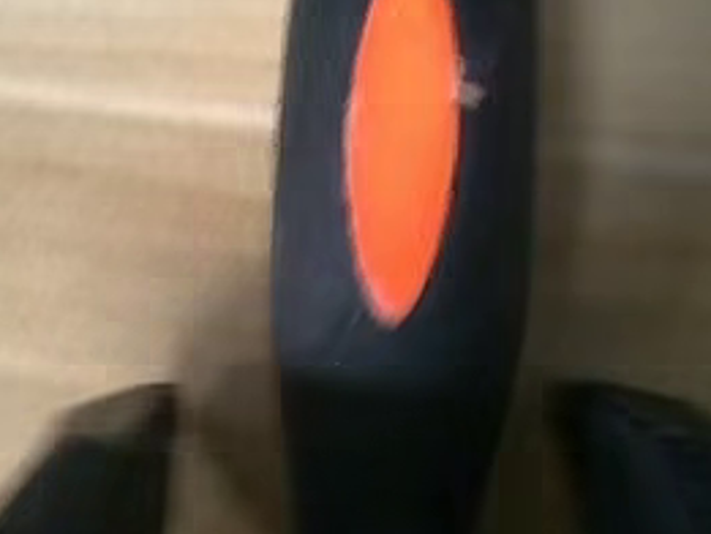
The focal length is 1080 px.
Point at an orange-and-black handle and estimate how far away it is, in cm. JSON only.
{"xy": [401, 295], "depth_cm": 9.6}
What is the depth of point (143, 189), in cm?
12.4
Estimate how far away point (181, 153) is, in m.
0.12
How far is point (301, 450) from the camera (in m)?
0.10
